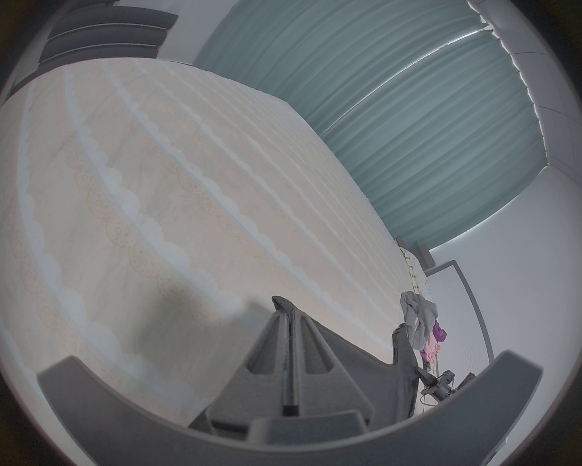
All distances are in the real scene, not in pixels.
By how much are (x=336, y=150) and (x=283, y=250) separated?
1.357 meters

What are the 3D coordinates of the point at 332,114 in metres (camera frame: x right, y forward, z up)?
(0.348, 1.094, 0.984)

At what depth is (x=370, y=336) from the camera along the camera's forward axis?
0.796 feet

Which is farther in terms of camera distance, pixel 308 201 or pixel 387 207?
pixel 387 207

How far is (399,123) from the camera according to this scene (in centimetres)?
96.6

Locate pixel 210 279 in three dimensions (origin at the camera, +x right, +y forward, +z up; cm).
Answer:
(-6.4, 11.6, -3.7)

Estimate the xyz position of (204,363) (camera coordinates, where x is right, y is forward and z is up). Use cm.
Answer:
(-6.0, 8.1, -9.0)

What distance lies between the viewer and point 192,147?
159 mm

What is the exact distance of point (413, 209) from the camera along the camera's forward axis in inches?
52.81

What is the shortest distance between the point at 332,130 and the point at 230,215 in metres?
1.383

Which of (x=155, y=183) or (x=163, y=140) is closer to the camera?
(x=155, y=183)

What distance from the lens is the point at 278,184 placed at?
0.253 meters

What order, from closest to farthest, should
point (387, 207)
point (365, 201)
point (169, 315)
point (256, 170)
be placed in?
1. point (169, 315)
2. point (256, 170)
3. point (365, 201)
4. point (387, 207)

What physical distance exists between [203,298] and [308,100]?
1531mm

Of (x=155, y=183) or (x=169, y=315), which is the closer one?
(x=169, y=315)

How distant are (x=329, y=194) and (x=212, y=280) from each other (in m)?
0.370

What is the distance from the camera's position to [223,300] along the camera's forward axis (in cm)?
11.6

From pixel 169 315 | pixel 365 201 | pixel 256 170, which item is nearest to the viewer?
pixel 169 315

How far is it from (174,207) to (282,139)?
14.27 inches

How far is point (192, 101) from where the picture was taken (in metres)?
0.196

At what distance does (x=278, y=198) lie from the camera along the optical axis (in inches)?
9.23

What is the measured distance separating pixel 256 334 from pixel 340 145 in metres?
1.460

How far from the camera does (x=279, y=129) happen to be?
0.415 m
